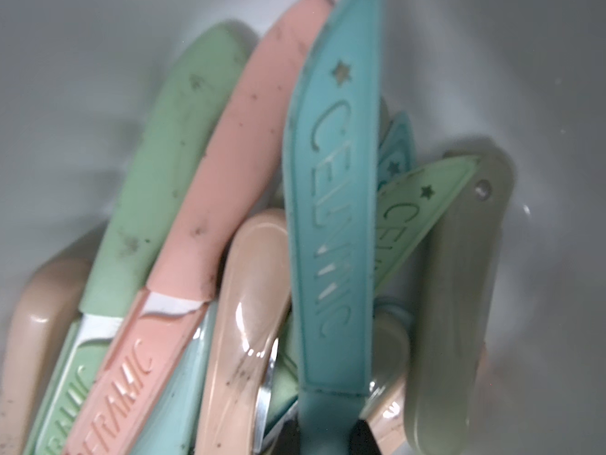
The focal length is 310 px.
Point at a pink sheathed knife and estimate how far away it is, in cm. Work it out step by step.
Position in the image: (240, 163)
Opposite edges: (162, 248), (216, 275)
Apparent size = √((216 - 162)² + (275 - 248)²) = 60 px
Actual size ≈ 1.6 cm
Distance from the camera = focal length · actual size / apparent size = 310 · 1.6 / 60 = 8.3 cm
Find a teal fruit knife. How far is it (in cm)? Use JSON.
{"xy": [206, 72], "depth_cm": 8.0}
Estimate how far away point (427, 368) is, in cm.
9.8
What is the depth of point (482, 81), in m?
0.087
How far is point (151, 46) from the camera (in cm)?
9.0
